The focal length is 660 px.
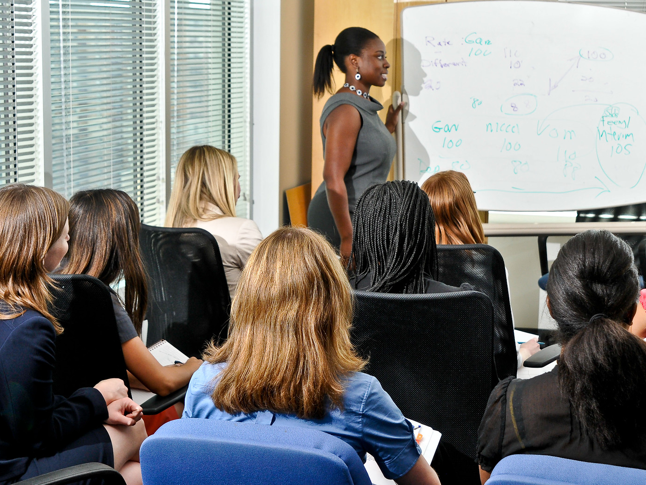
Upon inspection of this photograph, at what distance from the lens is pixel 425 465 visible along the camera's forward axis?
47.9 inches

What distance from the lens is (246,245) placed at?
245 cm

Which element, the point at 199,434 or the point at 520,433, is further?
the point at 520,433

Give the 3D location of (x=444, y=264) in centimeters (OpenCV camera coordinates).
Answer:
(35, 6, 192)

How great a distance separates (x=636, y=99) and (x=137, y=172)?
2.48m

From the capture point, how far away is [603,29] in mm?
3223

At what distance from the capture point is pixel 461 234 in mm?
2302

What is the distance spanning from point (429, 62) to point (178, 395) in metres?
2.24

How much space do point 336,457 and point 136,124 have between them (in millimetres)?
2599

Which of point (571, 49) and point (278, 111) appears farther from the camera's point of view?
point (278, 111)

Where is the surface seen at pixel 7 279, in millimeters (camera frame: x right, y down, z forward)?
(-676, 78, 1405)

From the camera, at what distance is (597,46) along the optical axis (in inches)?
127

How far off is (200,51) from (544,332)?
268 centimetres

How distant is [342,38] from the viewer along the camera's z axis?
3.33 metres

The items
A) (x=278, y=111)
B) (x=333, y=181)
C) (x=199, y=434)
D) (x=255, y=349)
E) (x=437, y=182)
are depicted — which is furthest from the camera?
(x=278, y=111)

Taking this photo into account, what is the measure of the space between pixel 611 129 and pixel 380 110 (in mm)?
1169

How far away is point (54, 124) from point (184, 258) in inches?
37.3

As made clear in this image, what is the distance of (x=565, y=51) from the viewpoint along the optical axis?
3236mm

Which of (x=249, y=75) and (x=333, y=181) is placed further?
(x=249, y=75)

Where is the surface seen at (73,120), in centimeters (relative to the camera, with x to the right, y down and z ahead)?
(-103, -50, 271)

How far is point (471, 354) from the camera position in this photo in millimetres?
1507

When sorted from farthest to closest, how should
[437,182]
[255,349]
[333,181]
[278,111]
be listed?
[278,111] → [333,181] → [437,182] → [255,349]

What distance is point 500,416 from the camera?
47.3 inches
